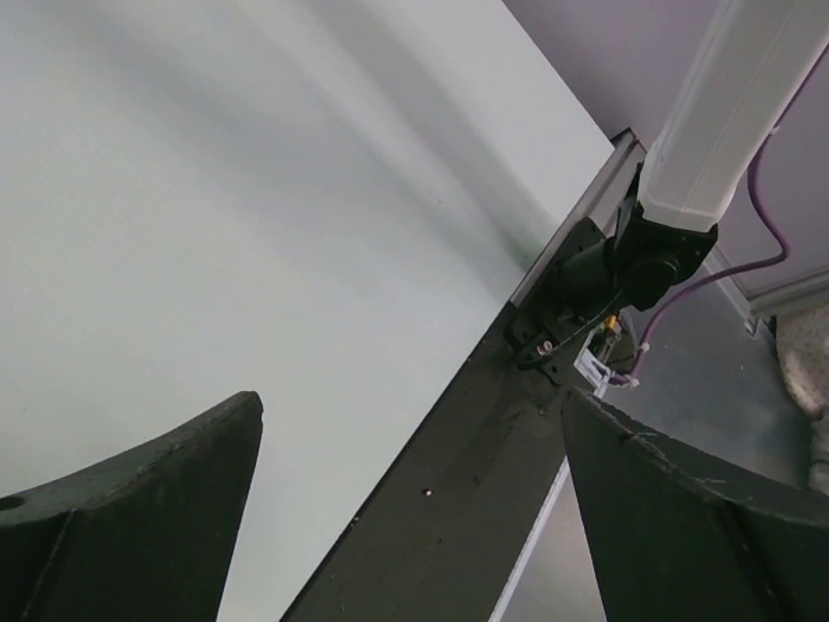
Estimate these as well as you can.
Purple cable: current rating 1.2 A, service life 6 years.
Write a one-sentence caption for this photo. A gripper's two dark fingers hover over the edge of a white tabletop, near a white arm on a black mount.
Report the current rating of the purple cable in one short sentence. The purple cable's current rating is 1.2 A.
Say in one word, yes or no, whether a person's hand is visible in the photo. No
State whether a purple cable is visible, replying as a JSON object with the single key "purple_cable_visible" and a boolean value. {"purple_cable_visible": true}
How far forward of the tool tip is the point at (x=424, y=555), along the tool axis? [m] 0.035 meters
